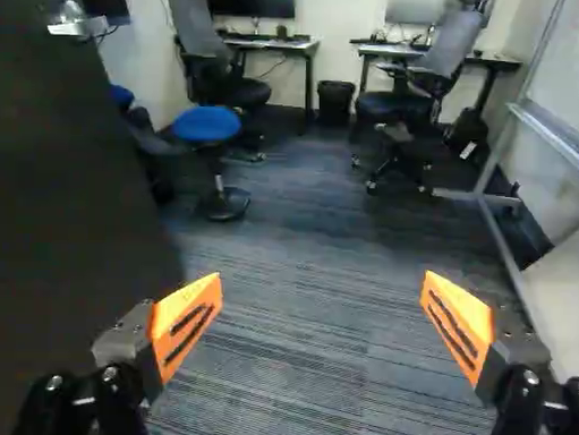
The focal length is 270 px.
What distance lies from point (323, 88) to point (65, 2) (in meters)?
2.381

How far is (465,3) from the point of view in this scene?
1432 millimetres

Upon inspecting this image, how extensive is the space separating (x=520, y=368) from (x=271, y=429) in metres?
0.962

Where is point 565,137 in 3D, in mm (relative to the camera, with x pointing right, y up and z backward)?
(1070, 311, -932)

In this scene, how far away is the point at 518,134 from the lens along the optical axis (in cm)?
174.5

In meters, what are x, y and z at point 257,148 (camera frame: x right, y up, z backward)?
(-0.275, 0.604, -2.426)

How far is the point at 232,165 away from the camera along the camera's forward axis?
86.41 inches

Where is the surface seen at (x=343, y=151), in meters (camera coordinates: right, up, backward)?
(0.490, 0.595, -2.396)

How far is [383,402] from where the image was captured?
868mm

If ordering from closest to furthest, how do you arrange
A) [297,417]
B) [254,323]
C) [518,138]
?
[297,417], [254,323], [518,138]

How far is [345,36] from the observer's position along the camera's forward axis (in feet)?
8.354

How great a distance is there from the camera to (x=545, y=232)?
4.365ft

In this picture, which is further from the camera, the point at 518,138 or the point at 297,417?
the point at 518,138

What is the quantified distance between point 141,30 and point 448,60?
87.77 inches

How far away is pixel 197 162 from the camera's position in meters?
2.245

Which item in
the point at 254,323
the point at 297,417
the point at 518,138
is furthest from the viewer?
the point at 518,138

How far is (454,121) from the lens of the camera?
100.51 inches

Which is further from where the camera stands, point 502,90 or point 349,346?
point 502,90

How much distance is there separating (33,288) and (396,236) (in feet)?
4.746

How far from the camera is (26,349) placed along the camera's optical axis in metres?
0.514

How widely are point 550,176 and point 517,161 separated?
0.417 m

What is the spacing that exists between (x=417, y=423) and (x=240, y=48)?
2.607 m

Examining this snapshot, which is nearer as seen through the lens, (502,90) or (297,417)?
(297,417)
